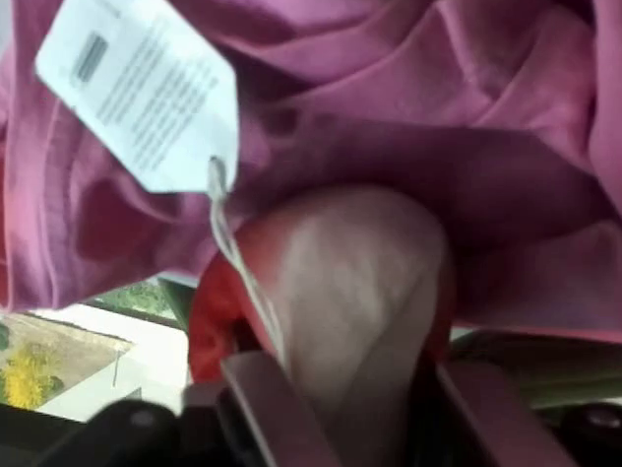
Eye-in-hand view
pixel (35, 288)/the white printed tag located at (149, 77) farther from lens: Pixel (35, 288).
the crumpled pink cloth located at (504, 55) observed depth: 13.6cm.
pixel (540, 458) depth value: 10.8cm.
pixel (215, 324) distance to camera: 14.8cm.
